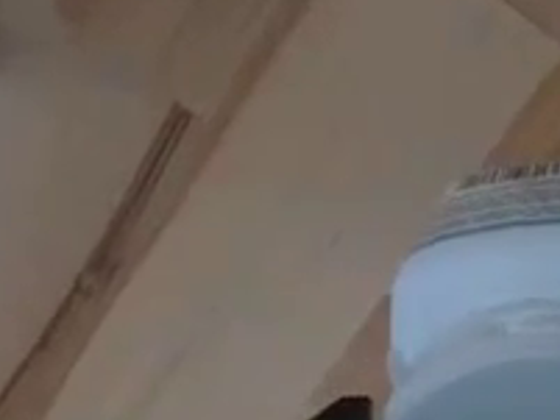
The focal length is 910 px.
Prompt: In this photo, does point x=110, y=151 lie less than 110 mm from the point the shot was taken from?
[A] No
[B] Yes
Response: [A]

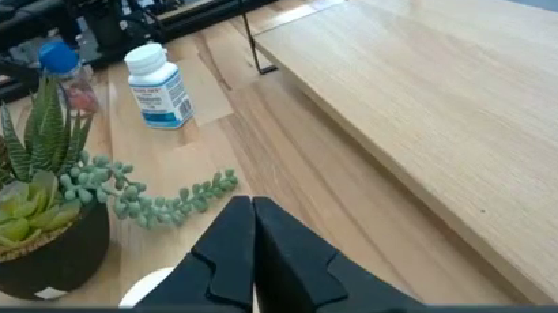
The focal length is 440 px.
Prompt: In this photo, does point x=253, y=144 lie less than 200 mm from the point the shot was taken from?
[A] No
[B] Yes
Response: [A]

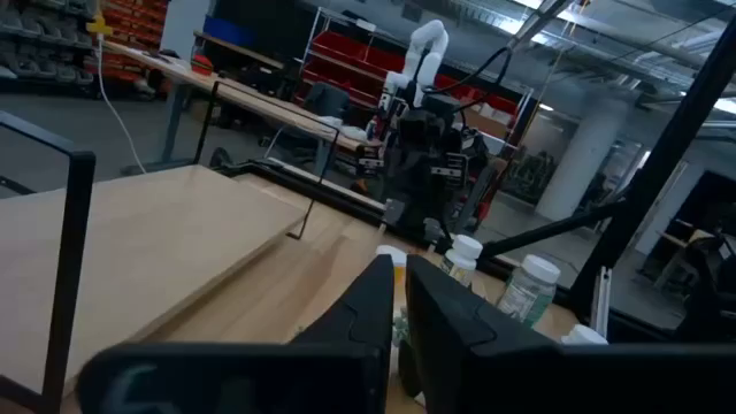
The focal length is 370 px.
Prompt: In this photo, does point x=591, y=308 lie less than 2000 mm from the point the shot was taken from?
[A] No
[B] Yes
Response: [B]

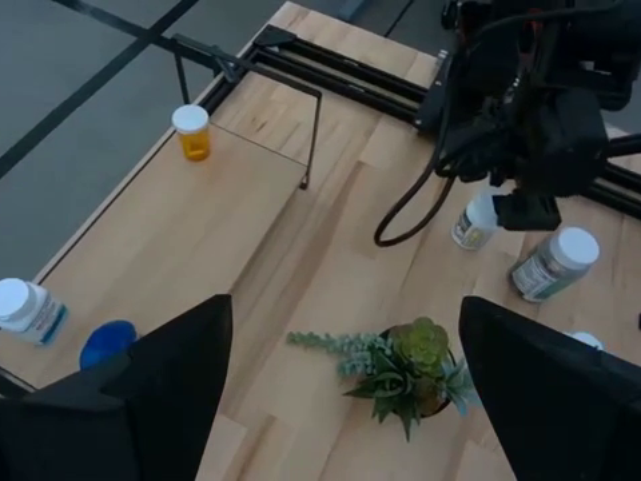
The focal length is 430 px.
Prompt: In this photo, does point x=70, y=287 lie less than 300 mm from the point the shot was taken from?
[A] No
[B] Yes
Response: [A]

